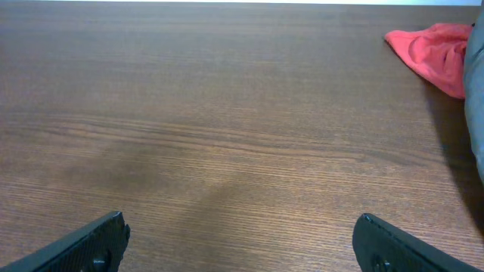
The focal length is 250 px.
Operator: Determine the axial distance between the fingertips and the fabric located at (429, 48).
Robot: Approx. 32.1 centimeters
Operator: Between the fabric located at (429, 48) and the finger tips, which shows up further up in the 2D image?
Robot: The fabric located at (429, 48)
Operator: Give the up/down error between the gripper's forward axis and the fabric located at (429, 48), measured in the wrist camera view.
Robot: Up 3.8 centimeters
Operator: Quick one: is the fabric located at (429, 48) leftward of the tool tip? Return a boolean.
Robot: False
